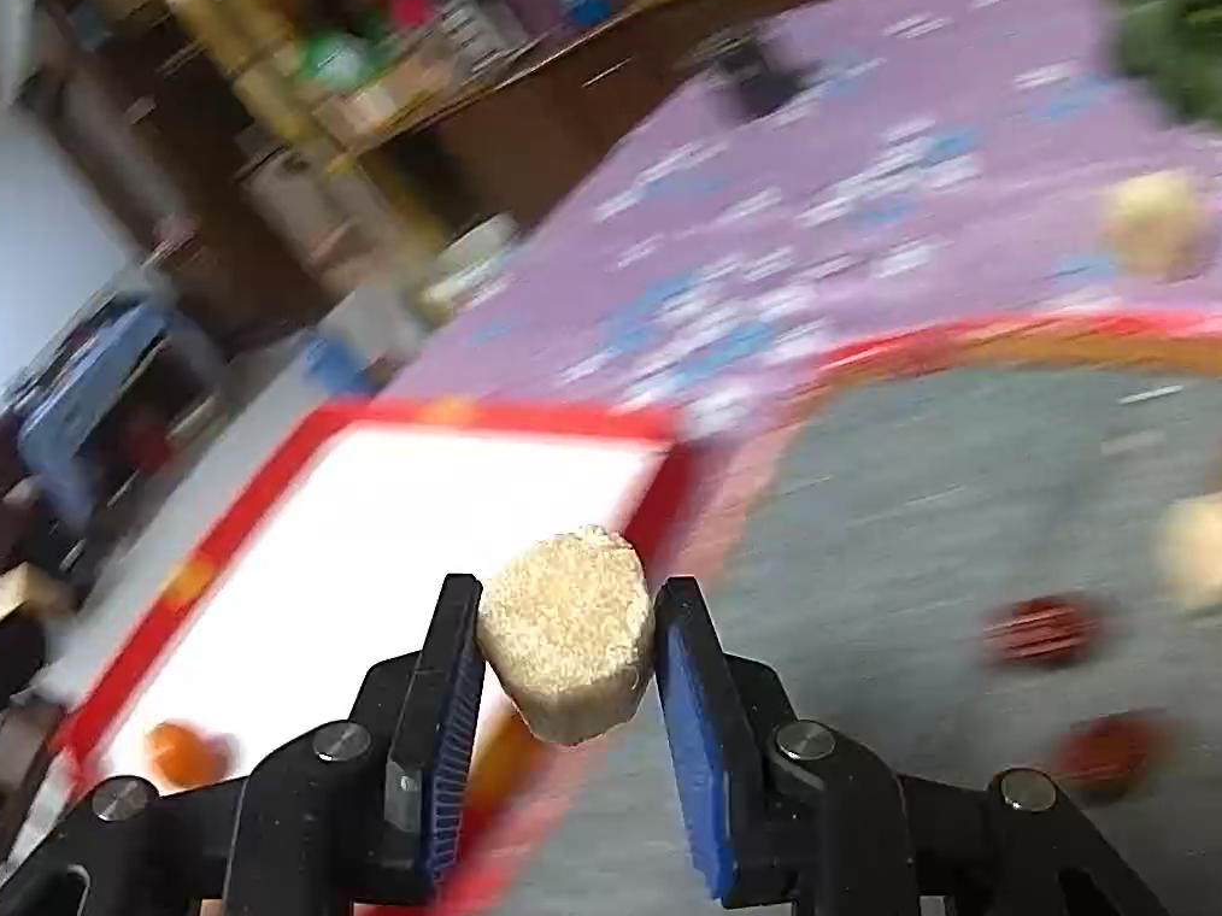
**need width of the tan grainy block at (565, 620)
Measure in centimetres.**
2.6cm.

